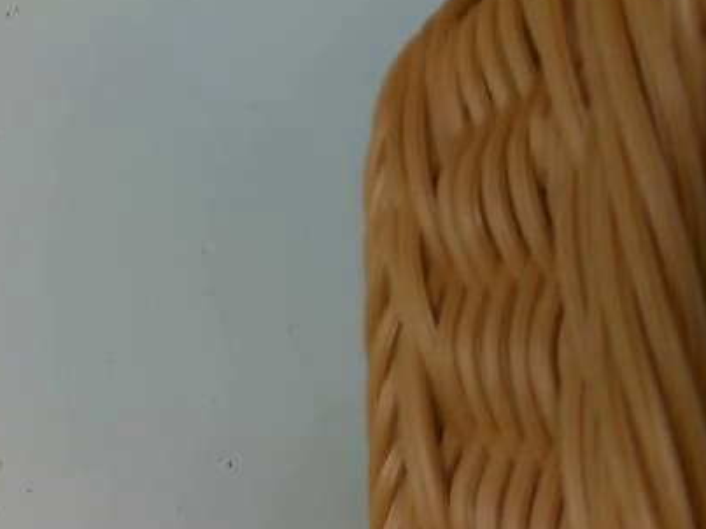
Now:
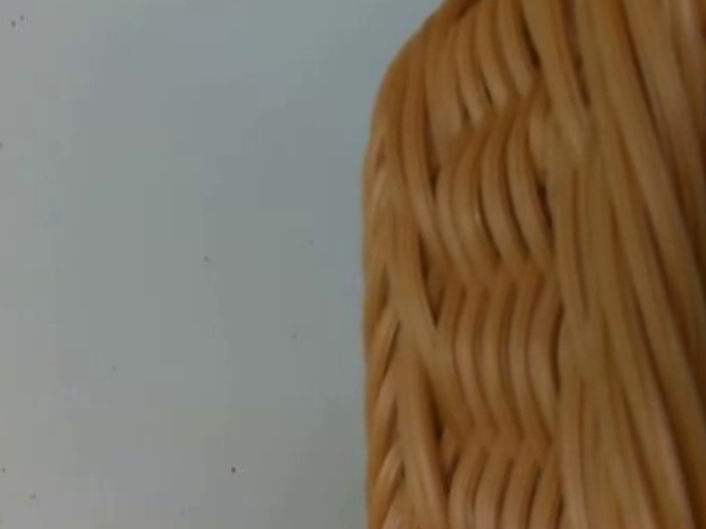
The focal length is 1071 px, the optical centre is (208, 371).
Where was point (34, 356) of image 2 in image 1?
[30, 352]
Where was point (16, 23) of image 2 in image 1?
[11, 18]
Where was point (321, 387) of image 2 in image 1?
[319, 384]
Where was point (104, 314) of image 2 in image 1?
[100, 310]
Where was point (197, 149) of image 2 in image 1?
[193, 145]
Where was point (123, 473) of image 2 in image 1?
[120, 470]
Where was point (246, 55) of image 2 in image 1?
[242, 50]
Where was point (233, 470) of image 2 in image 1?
[231, 467]
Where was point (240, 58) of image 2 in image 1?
[237, 54]
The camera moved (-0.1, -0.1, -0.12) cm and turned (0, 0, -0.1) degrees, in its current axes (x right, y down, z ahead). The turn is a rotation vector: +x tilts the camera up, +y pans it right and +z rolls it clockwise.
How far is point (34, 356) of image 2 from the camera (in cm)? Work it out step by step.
Match in image 1: (30, 352)
Lens distortion: small
With the camera's turn undone = (30, 352) rotated by (0, 0, 0.1) degrees = (30, 352)
Disparity in x = 30 − 34 = -4 px, too small to triangulate
Depth ≈ 28.7 cm
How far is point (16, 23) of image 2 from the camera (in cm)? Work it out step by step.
Match in image 1: (11, 18)
Lens distortion: small
With the camera's turn undone = (11, 18) rotated by (0, 0, 0.1) degrees = (12, 18)
Disparity in y = 18 − 23 = -5 px, too small to triangulate
Depth ≈ 29.5 cm
